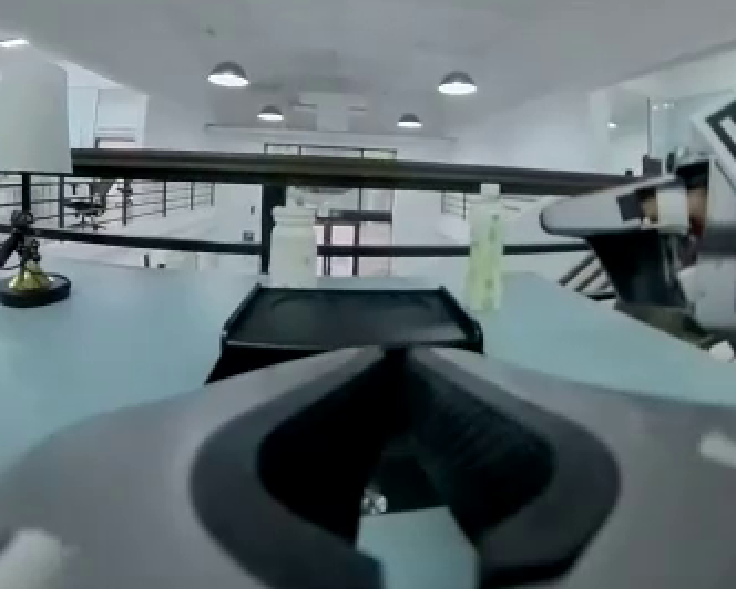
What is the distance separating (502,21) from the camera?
3298mm

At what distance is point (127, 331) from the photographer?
44.1cm

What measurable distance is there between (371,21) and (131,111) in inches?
150.01

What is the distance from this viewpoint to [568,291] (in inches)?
26.57

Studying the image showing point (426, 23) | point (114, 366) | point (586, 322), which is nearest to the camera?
point (114, 366)

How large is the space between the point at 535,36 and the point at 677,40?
81.73 inches

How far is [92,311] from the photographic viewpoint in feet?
1.561

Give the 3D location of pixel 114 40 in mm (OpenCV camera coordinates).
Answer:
(-3037, -2633, 2580)

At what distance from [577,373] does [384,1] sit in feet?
15.345

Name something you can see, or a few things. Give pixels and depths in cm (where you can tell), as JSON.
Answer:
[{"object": "small lamp", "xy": [27, 160]}, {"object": "dark railing", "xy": [182, 164], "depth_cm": 71.6}, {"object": "pale green bottle", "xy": [486, 251], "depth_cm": 53.7}, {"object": "black box", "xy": [349, 324], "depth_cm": 36.6}, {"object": "white bottle", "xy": [293, 244], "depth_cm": 52.6}]

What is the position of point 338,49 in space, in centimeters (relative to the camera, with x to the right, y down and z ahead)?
(-54.2, -386.0, 437.4)

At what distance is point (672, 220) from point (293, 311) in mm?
358

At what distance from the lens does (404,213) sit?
582.7 cm

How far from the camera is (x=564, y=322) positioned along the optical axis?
532mm

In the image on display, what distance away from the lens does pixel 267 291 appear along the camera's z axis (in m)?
0.428

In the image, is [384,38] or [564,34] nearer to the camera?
[564,34]

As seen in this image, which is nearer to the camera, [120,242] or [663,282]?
[663,282]

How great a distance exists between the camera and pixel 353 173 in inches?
30.17
